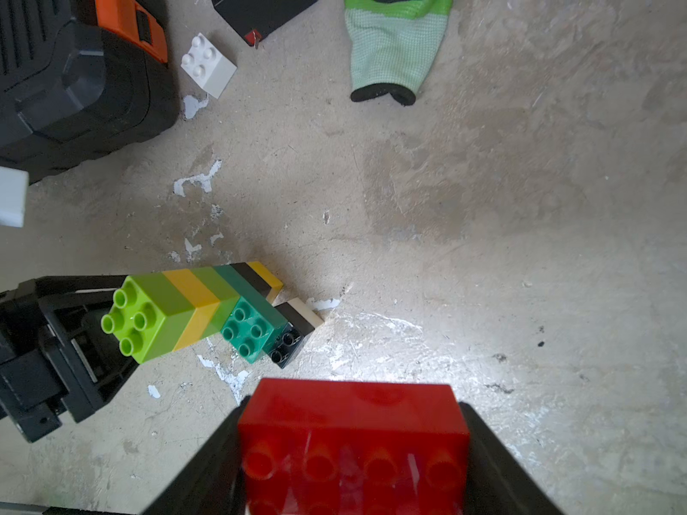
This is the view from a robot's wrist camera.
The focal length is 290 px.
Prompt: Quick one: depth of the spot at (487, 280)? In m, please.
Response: It's about 0.205 m away.

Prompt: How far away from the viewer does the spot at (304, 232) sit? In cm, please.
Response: Depth: 24.7 cm.

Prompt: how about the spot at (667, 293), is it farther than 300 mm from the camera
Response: nope

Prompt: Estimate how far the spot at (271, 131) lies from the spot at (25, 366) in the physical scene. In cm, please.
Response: ~21.3 cm

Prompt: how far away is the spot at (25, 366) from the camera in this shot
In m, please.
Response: That's 0.158 m.

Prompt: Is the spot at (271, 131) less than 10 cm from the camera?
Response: nope

